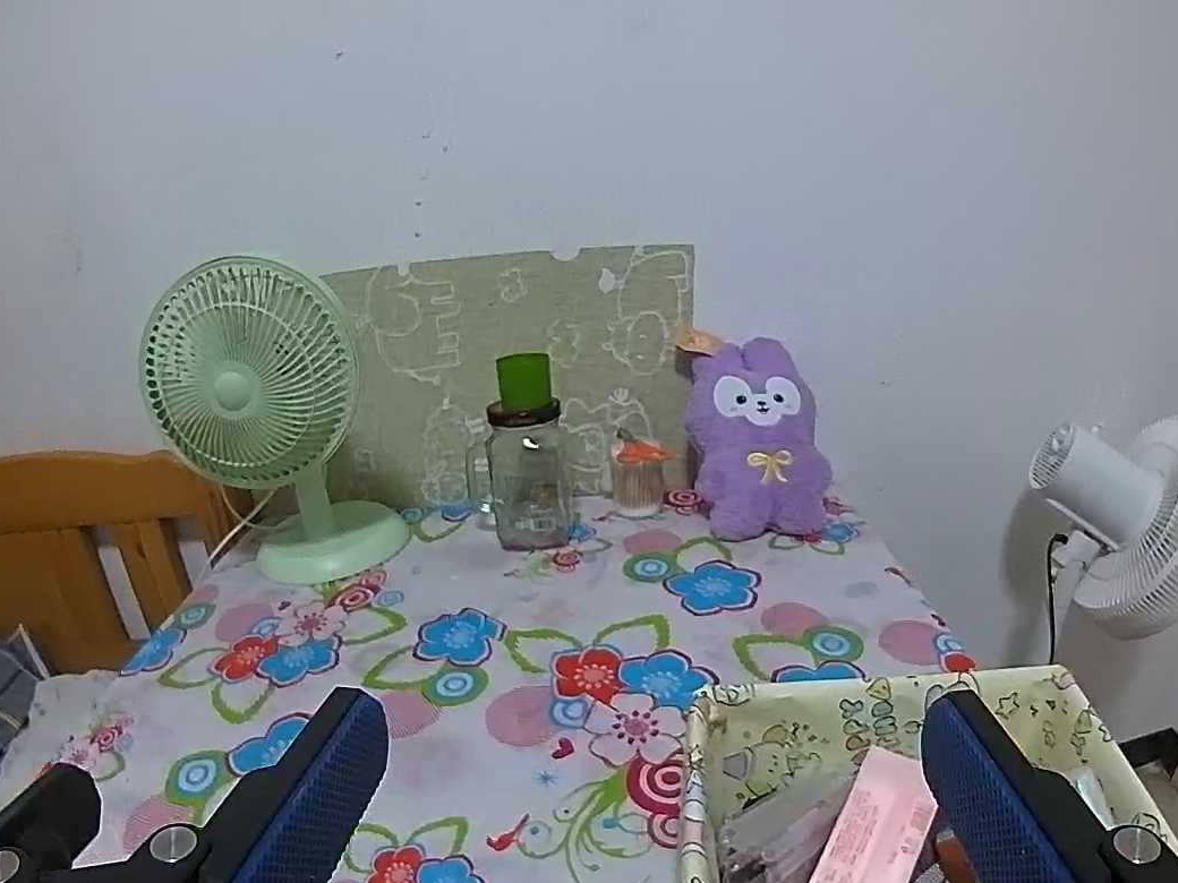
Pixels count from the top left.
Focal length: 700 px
A puck slides from the green fan horizontally toward the right border of the image. Will it go over the image's central vertical line? yes
To drag the green fan away from the purple plush rabbit, should I pull it leftward in the picture? yes
